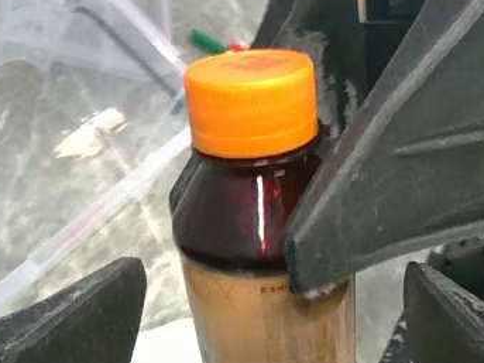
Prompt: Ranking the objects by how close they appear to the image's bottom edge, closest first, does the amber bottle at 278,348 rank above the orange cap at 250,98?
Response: yes

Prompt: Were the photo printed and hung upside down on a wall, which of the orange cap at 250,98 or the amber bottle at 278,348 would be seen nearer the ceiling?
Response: the amber bottle

